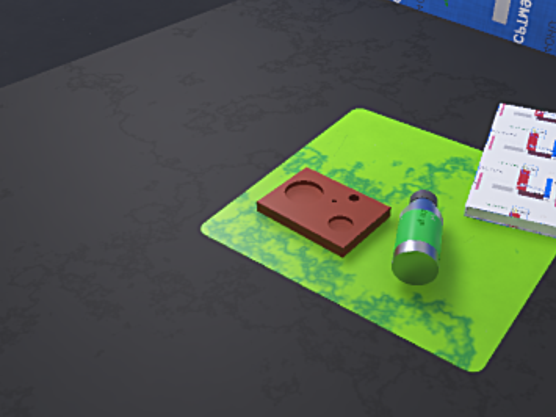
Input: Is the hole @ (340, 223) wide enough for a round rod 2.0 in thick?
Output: nope
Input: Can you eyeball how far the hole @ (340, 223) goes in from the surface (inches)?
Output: approx. 0.2 in
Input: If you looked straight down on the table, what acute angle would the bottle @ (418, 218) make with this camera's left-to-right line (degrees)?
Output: approx. 76°
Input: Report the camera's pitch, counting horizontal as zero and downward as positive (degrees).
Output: approx. 39°
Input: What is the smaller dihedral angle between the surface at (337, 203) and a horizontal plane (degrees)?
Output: approx. 0°
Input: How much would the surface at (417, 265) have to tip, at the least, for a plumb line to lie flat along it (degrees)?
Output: approx. 0°
